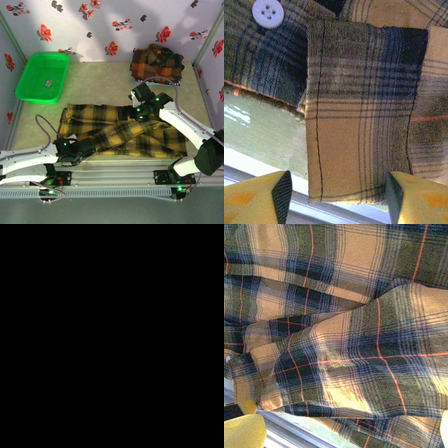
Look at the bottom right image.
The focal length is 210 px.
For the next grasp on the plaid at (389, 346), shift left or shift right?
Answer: Right.
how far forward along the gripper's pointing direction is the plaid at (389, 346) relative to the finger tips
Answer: 0.104 m.
